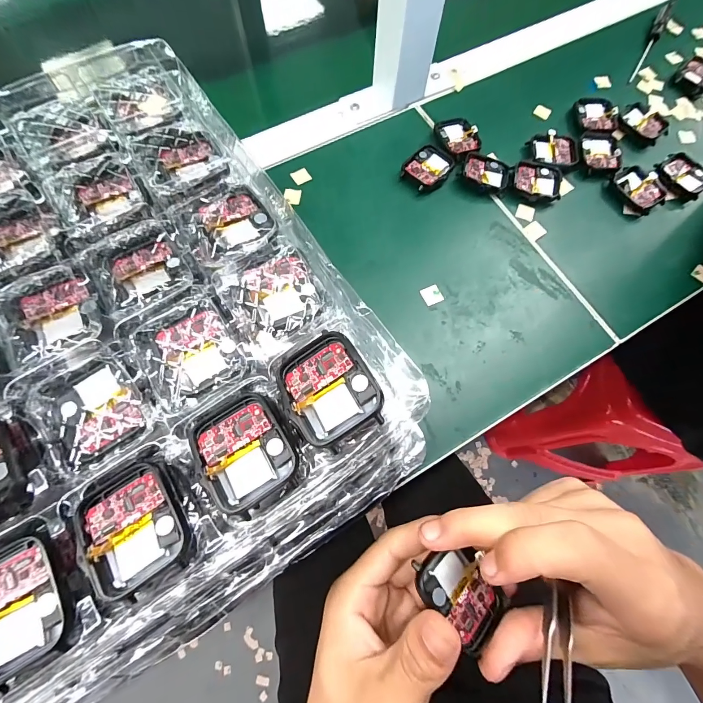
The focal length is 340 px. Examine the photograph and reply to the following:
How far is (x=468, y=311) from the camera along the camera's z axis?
0.929ft

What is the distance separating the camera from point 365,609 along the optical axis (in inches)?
7.33

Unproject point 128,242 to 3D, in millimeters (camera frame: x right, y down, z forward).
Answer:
(-118, -57, 180)

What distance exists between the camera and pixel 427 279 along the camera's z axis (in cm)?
29.1

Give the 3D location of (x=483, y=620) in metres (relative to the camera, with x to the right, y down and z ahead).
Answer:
(0.065, 0.132, 0.167)

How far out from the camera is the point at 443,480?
0.525 meters

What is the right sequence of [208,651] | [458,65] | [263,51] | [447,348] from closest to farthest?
[447,348] → [458,65] → [263,51] → [208,651]

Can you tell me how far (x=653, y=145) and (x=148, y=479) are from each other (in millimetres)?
507

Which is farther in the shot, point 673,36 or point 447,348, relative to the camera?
point 673,36

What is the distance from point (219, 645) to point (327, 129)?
3.446 ft

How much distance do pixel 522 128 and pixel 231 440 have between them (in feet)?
1.326

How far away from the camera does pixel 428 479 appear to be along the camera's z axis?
53.3 cm

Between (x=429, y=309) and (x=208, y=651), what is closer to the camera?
(x=429, y=309)

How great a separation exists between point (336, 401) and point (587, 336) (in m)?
0.241

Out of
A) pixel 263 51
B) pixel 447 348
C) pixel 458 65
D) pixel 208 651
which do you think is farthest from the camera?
pixel 208 651

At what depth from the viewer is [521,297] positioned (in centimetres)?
28.7

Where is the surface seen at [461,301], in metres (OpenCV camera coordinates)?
(0.092, -0.042, 0.286)

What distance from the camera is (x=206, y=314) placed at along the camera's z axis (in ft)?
0.563

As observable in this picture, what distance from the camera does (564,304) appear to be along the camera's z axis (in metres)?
0.287

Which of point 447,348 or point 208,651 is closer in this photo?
point 447,348

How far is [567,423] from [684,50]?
611mm

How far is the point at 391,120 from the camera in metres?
0.348

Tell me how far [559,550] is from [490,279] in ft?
0.701
